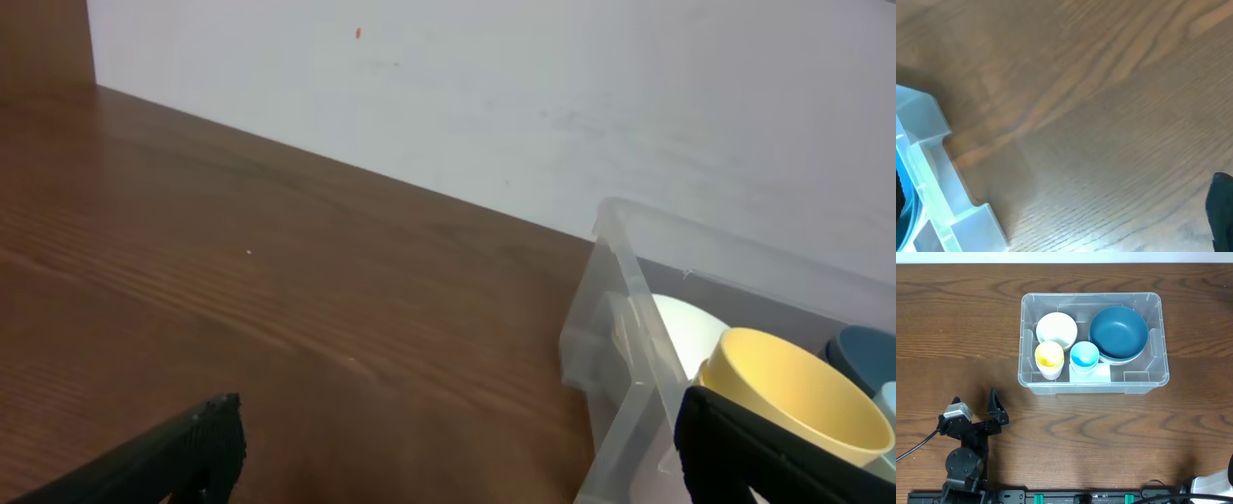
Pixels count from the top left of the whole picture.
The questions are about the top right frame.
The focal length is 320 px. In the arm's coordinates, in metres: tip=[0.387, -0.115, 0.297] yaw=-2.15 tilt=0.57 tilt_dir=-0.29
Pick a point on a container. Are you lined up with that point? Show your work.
Container: pixel (925, 149)
Going straight down, the gripper lands at: (1094, 136)
Gap right in the picture ~ -0.179 m
Gap up in the picture ~ -0.012 m
Picture right, in the arm's axes = (cos(yaw), sin(yaw)) = (cos(-2.15), sin(-2.15)) = (-0.547, -0.837)
Picture up, in the arm's axes = (-sin(yaw), cos(yaw)) = (0.837, -0.547)
Move = gap right * picture right + gap up * picture up = -0.179 * (-0.547, -0.837) + (-0.012) * (0.837, -0.547) = (0.088, 0.156) m
Target = tip + move = (0.387, -0.115) + (0.088, 0.156) = (0.475, 0.041) m
Length of the move = sqrt(0.088**2 + 0.156**2) = 0.179 m
Lined up (within 0.02 m)? 0.179 >= 0.02, so no
